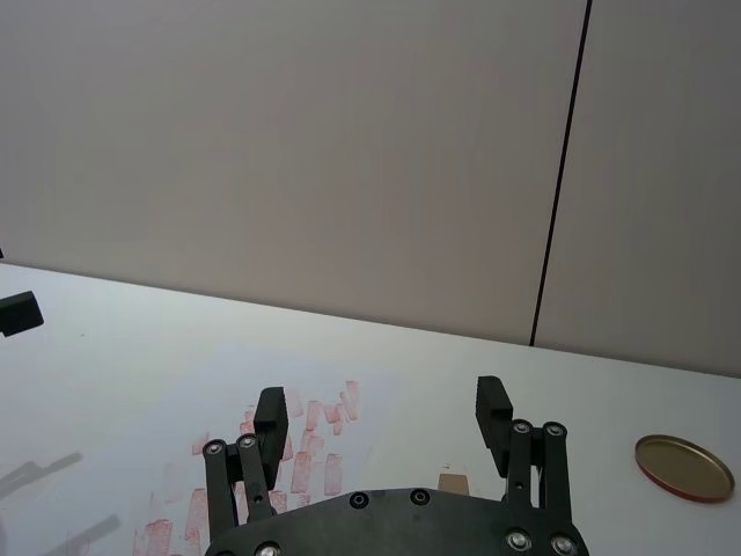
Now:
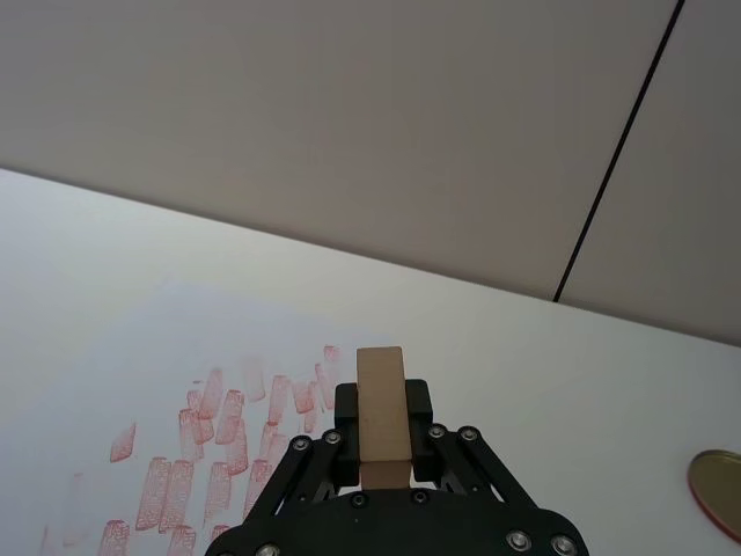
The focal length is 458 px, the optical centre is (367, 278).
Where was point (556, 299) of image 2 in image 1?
[531, 343]
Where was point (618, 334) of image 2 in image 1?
[581, 364]
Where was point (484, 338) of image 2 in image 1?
[472, 372]
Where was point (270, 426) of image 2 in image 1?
[308, 432]
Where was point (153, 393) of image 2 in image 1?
[218, 413]
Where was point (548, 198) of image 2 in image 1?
[508, 262]
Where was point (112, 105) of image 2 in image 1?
[184, 221]
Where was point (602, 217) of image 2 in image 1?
[550, 273]
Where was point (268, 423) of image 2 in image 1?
[306, 430]
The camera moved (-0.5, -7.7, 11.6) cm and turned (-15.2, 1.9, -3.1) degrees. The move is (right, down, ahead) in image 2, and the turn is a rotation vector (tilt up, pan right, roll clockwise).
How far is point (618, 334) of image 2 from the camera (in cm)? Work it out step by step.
Same point in image 1: (581, 364)
Lens distortion: small
With the camera's turn undone = (581, 364) rotated by (15.2, -1.9, 3.1) degrees = (558, 252)
Shift in y = 252 - 334 = -82 px
Pixels from centre = 252 - 278 = -26 px
Depth = (focal length * move down - pixels from centre * move ahead) / shift = (458 * (-7.7) - (-26) * 11.6) / (-82) = (-3526.6 - (-301.6)) / (-82) = -3225 / (-82) = 39.3 cm
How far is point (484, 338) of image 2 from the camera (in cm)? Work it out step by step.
Same point in image 1: (472, 372)
Lens distortion: small
With the camera's turn undone = (472, 372) rotated by (15.2, -1.9, 3.1) degrees = (452, 254)
Shift in y = 254 - 338 = -84 px
Pixels from centre = 254 - 278 = -24 px
Depth = (focal length * move down - pixels from centre * move ahead) / shift = (458 * (-7.7) - (-24) * 11.6) / (-84) = (-3526.6 - (-278.4)) / (-84) = -3248.2 / (-84) = 38.7 cm
